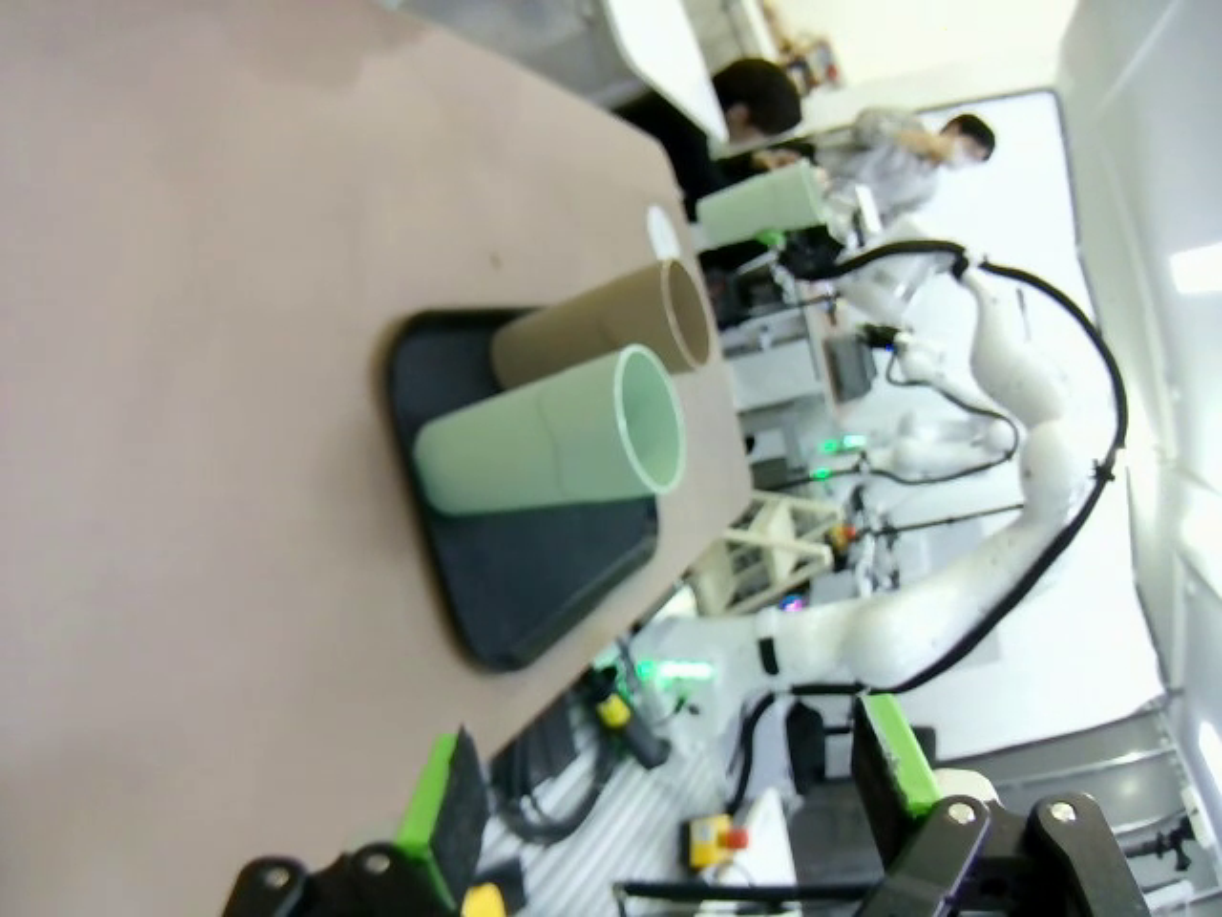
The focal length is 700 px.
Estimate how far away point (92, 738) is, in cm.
22.3
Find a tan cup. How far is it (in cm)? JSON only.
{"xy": [652, 306], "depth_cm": 46.9}
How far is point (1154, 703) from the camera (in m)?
2.47
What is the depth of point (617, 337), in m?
0.48
